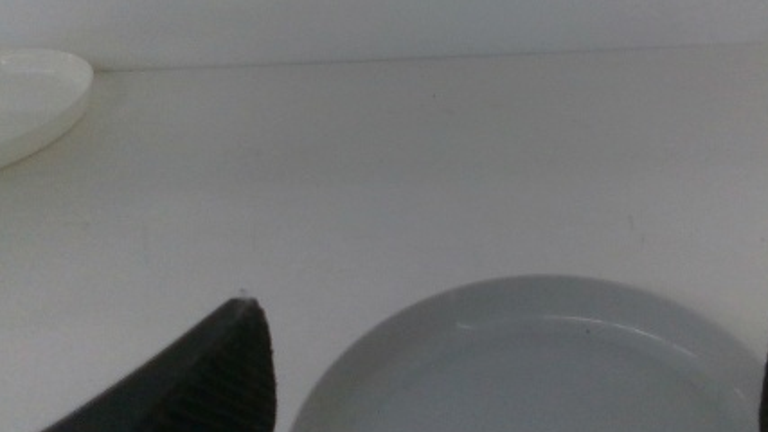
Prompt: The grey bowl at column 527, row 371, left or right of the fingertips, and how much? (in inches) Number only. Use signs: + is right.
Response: +0.6

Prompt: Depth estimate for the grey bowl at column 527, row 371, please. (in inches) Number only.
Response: 13.6

